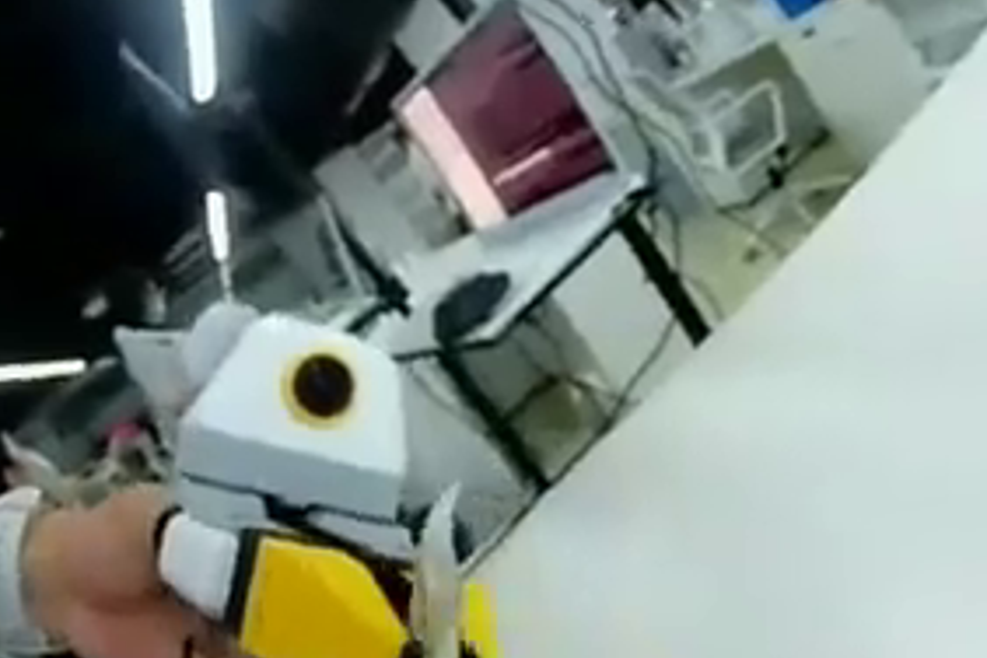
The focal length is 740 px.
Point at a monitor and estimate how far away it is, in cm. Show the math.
Position in the image: (502, 127)
Opposite edges: (449, 54), (550, 197)
Size in pixels = √((550 − 449)² + (197 − 54)²) = 175 px
Actual size ≈ 20.5 cm
Distance from the camera = focal length × actual size / size in pixels = 740 × 20.5 / 175 = 86.7 cm
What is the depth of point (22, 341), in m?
4.937
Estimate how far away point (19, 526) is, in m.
0.279
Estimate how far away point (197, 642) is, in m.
0.242
